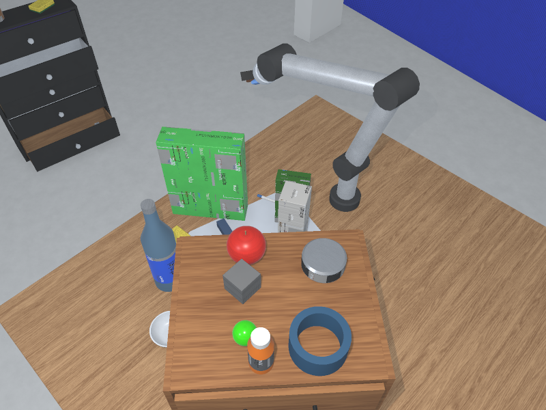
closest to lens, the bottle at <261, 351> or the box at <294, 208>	the bottle
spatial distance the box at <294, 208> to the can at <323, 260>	29.3 cm
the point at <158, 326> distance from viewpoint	115.5 cm
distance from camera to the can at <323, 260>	89.8 cm
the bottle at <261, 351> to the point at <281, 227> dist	53.5 cm
